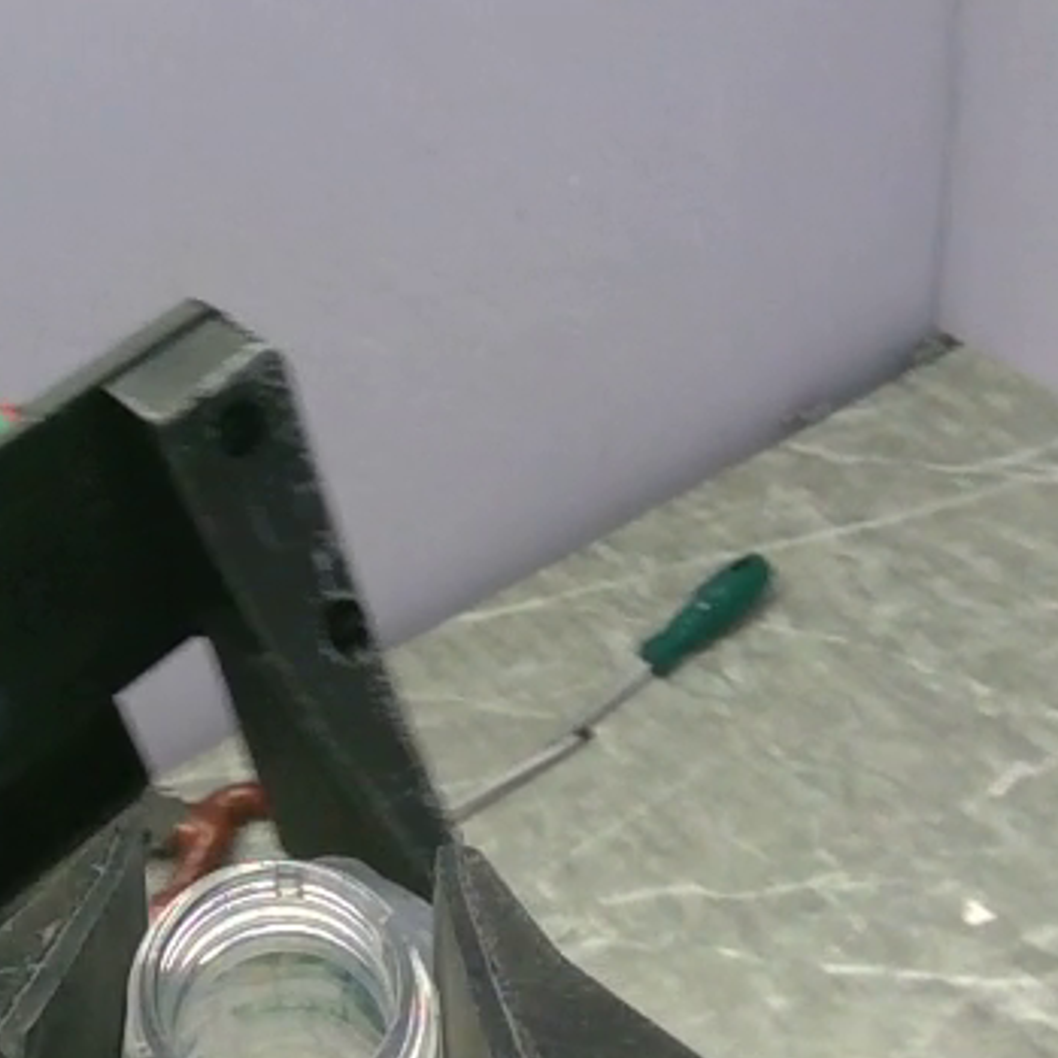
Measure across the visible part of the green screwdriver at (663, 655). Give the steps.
Real size ≈ 18.5 cm
Opposite edges: (516, 790), (767, 561)
Size in the image = sqrt((767 - 516)^2 + (790 - 561)^2) = 340 px
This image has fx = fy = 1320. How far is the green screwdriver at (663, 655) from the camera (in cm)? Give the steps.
Distance = focal length * real size / size in the image = 1320 * 18.5 / 340 = 71.8 cm
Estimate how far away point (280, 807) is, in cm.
21.2
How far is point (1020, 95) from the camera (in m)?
0.698
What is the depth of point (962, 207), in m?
0.776
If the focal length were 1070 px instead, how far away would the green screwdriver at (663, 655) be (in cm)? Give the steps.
Distance = focal length * real size / size in the image = 1070 * 18.5 / 340 = 58.2 cm
